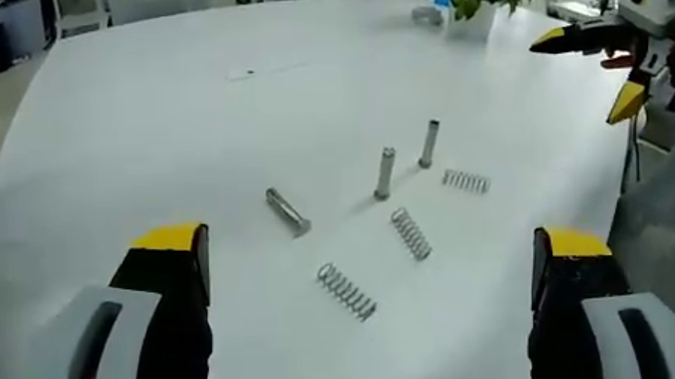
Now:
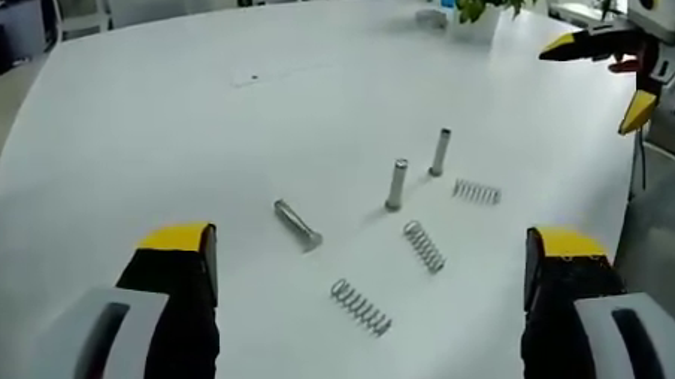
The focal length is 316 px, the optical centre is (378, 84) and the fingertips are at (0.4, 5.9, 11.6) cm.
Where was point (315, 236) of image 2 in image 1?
[304, 223]
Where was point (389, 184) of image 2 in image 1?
[377, 174]
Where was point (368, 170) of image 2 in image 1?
[358, 163]
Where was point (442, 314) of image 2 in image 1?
[428, 300]
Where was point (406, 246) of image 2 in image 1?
[394, 234]
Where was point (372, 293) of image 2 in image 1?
[358, 277]
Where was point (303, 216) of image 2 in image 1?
[293, 204]
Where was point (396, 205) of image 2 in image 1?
[384, 194]
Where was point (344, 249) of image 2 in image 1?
[332, 235]
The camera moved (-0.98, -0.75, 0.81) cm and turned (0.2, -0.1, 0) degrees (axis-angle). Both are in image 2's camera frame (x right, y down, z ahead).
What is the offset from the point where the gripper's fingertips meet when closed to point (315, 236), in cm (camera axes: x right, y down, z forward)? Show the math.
In image 1: (304, 223)
Lens distortion: too large to triangulate
Estimated depth ≈ 24.5 cm
Right of the camera ≈ -5.3 cm
Down from the camera ≈ 13.1 cm
From the fingertips = (right, down, depth) − fingertips = (-5.3, 13.1, 24.5) − (0.4, 5.9, 11.6) = (-5.7, 7.2, 12.9) cm
Between the fingers? no
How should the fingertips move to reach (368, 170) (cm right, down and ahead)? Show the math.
In image 1: (358, 163)
Lens distortion: small
Corrected for the turn = (358, 163) rotated by (-0.2, 0.1, 0) degrees = (359, 164)
Disparity in x = 359 − 368 = -9 px, too small to triangulate
Estimated depth ≈ 34.5 cm
Right of the camera ≈ -1.1 cm
Down from the camera ≈ 9.7 cm
From the fingertips = (right, down, depth) − fingertips = (-1.1, 9.7, 34.5) − (0.4, 5.9, 11.6) = (-1.5, 3.8, 22.9) cm
Between the fingers? no
